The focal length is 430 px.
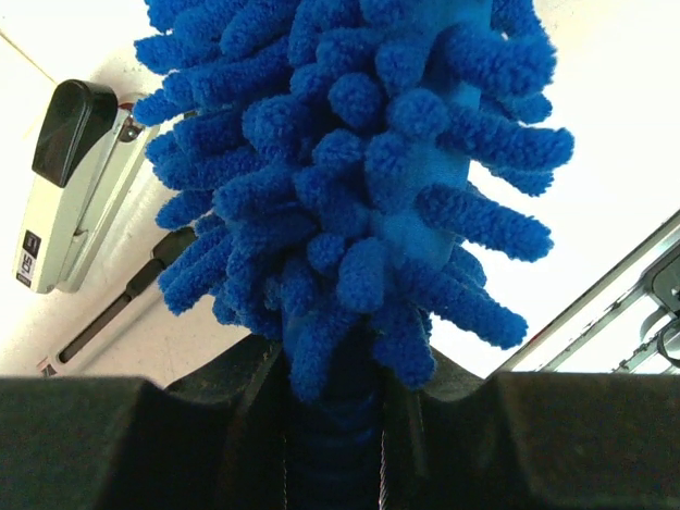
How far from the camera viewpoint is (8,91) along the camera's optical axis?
314 millimetres

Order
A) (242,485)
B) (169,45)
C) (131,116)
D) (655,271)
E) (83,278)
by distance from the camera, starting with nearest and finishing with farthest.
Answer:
1. (242,485)
2. (169,45)
3. (655,271)
4. (131,116)
5. (83,278)

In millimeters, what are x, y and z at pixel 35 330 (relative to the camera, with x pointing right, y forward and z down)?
(-233, 323, 57)

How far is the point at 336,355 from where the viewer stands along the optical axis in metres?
0.089

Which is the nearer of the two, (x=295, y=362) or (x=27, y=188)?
(x=295, y=362)

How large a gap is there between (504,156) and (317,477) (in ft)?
0.255

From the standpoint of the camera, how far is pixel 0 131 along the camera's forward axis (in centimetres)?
31.9

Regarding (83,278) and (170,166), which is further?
(83,278)

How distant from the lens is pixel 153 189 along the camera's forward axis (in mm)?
303

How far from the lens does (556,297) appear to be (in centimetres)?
26.4

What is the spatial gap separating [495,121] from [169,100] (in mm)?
66

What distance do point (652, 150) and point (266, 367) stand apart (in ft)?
0.900

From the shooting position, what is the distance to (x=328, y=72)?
0.075 meters

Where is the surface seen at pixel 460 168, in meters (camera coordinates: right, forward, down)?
(0.024, 0.083, -0.017)

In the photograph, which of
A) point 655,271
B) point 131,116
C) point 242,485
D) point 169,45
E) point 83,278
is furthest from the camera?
point 83,278

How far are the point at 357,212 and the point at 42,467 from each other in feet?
0.194

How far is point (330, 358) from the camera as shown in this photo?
8.7 cm

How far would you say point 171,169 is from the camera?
9.4cm

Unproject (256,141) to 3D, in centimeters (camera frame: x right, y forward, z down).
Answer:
(-1.6, 8.0, -2.1)

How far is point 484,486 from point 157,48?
9.6cm

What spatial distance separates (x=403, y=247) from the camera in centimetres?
8.2

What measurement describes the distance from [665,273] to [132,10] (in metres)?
0.390
